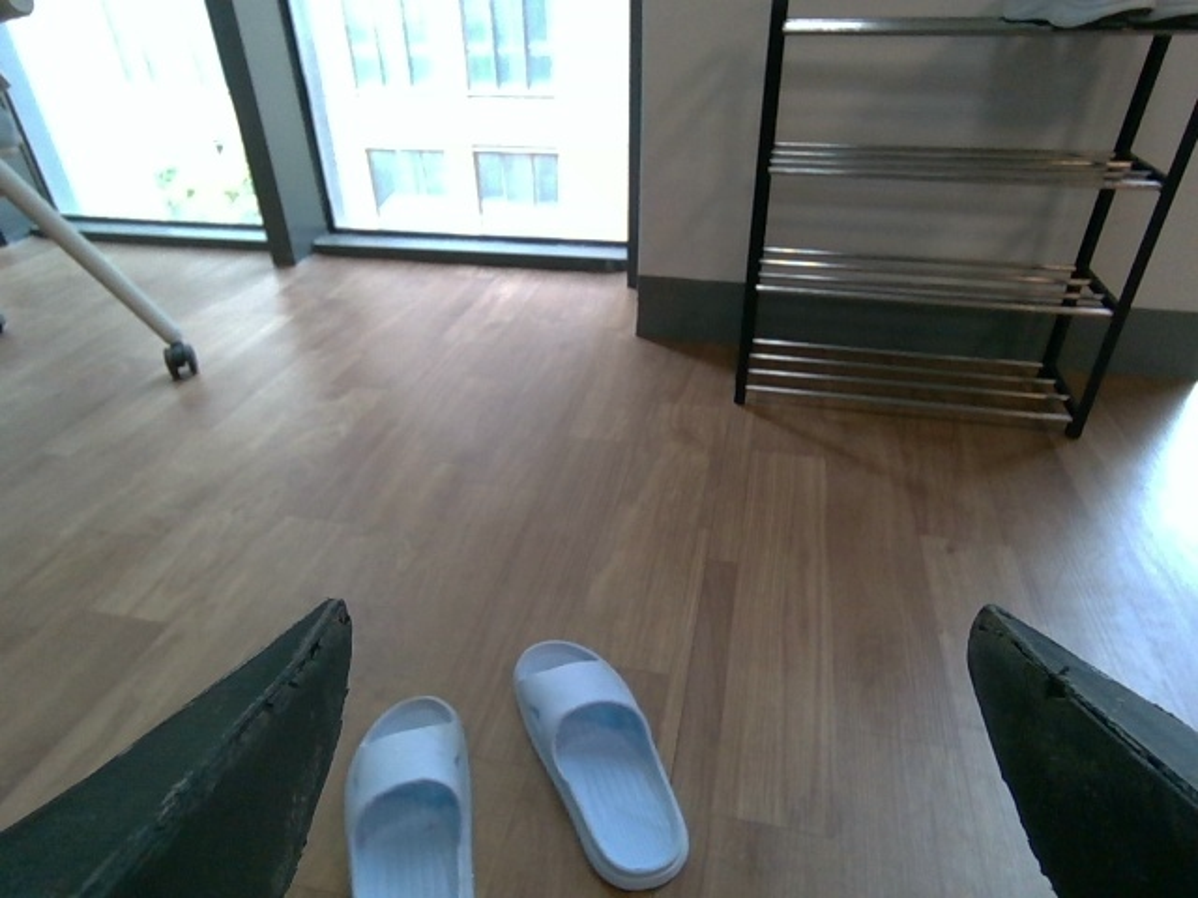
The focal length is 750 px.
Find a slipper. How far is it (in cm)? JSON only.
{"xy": [584, 721], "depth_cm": 67.4}
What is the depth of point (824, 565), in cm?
86.4
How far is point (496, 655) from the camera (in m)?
0.760
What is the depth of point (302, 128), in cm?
176.3
